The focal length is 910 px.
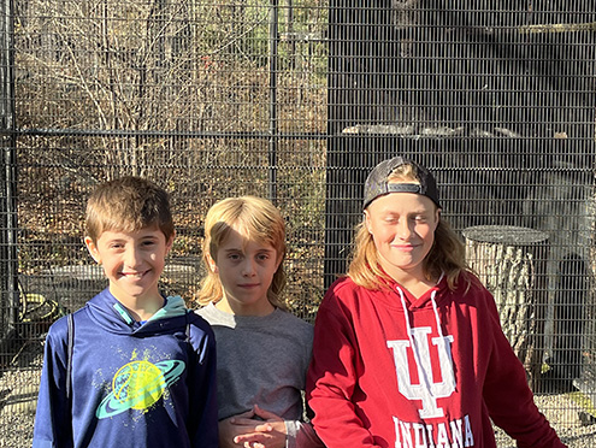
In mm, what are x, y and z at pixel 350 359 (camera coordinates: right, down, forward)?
(127, 325, 2168)

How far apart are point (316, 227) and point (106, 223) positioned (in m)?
3.37

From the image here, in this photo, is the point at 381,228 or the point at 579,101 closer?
the point at 381,228

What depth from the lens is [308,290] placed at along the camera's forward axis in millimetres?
5672

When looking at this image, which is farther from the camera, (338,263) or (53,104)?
(53,104)

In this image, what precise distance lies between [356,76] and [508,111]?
95cm

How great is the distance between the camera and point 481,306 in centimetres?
228

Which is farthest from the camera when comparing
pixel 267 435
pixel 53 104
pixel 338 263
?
pixel 53 104

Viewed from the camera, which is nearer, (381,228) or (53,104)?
(381,228)

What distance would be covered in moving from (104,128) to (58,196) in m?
0.59

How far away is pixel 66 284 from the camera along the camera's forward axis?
5.88 m

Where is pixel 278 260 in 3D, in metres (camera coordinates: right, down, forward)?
(-0.05, 0.09, 2.27)

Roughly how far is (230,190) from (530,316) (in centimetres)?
216

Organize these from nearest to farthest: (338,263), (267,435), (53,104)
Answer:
(267,435) → (338,263) → (53,104)

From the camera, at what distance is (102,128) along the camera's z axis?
5.83m

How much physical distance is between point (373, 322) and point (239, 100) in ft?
10.0

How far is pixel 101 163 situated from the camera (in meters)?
5.92

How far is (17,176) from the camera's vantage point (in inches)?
251

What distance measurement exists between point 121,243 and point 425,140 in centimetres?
363

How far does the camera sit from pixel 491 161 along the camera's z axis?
5632 millimetres

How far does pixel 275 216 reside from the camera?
226 cm

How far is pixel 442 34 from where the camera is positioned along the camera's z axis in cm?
542

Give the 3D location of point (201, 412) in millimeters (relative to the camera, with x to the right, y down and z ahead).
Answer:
(-217, 426, 2053)
